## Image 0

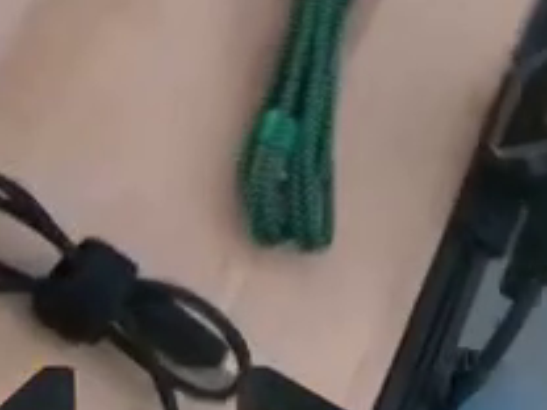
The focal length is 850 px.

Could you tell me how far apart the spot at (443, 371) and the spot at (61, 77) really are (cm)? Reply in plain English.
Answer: That's roughly 15 centimeters.
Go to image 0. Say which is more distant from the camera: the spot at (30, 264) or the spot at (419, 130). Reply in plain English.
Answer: The spot at (419, 130) is farther.
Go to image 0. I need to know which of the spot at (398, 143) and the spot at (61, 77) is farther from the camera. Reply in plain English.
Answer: I'd go with the spot at (398, 143).
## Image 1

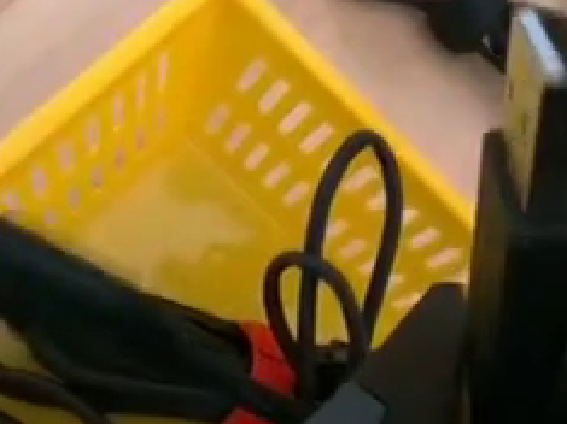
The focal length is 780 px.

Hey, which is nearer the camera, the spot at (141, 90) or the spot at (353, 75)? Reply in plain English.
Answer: Going with the spot at (141, 90).
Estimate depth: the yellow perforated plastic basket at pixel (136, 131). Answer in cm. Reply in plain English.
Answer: The camera is 19 centimeters from the yellow perforated plastic basket at pixel (136, 131).
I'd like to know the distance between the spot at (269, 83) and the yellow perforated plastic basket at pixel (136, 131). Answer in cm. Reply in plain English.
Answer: Roughly 3 centimeters.
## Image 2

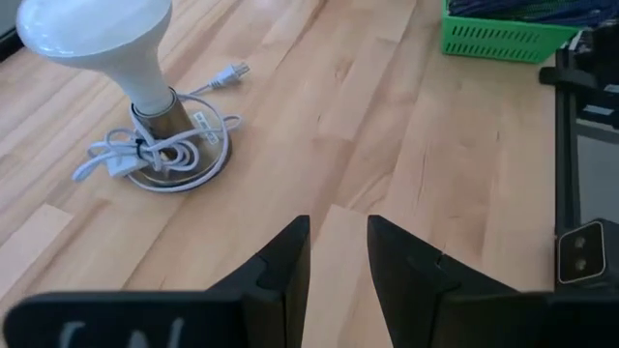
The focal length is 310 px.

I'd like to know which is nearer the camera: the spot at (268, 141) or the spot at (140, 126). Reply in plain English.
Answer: That would be the spot at (140, 126).
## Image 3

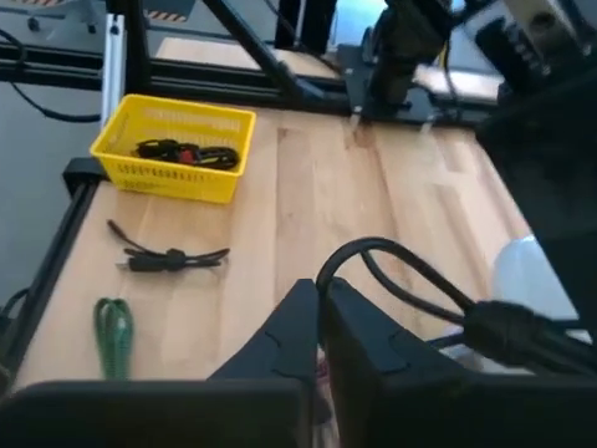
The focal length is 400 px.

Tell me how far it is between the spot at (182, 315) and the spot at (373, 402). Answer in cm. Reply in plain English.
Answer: About 31 centimeters, straight-line.
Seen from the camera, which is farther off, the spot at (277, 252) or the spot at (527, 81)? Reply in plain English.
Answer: I'd go with the spot at (277, 252).
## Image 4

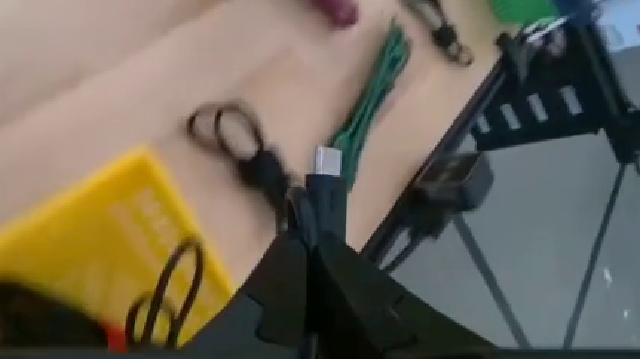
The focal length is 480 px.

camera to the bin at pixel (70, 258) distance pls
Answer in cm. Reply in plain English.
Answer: I'd say 22 centimeters.
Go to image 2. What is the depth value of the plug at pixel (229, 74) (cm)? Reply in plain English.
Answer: 39 centimeters from the camera.
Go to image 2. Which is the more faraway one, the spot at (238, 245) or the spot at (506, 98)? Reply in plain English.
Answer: Probably the spot at (506, 98).
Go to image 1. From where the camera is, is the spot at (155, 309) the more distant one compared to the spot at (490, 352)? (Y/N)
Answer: Y
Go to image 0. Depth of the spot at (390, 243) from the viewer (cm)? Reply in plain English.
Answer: It's about 29 centimeters away.
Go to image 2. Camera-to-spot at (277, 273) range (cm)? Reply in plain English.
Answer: Somewhere near 7 centimeters.
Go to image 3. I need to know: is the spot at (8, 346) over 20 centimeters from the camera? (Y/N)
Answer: Y
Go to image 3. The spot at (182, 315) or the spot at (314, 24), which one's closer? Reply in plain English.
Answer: the spot at (182, 315)
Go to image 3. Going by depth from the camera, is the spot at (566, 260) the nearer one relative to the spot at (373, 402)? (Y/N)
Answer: N
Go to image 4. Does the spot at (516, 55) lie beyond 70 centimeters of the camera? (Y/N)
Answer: N
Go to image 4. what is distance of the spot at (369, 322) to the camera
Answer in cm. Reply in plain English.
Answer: Around 7 centimeters.
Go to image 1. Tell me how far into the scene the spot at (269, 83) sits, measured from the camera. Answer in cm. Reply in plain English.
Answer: Somewhere near 19 centimeters.
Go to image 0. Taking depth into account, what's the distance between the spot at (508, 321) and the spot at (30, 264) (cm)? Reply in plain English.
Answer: roughly 15 centimeters
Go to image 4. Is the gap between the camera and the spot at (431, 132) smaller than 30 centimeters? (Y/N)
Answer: N
